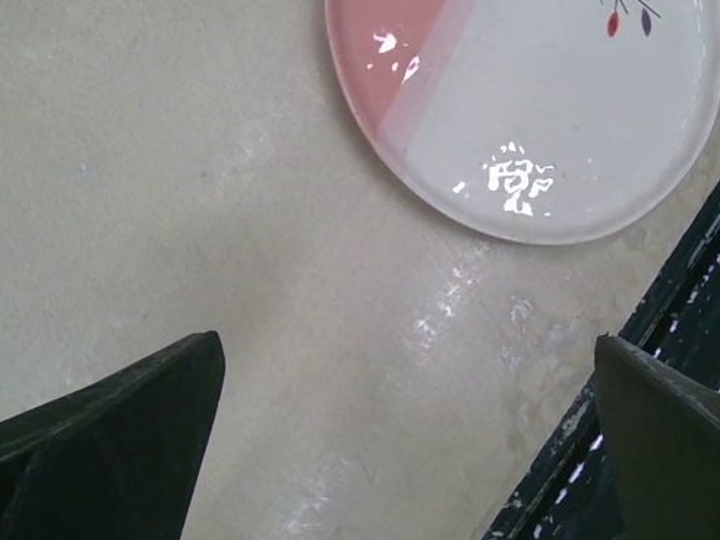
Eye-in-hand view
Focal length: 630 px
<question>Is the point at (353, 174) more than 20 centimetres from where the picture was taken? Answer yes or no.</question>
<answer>Yes.</answer>
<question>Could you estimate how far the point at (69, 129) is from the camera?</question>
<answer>25.6 centimetres.</answer>
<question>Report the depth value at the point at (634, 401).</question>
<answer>11.2 centimetres.</answer>
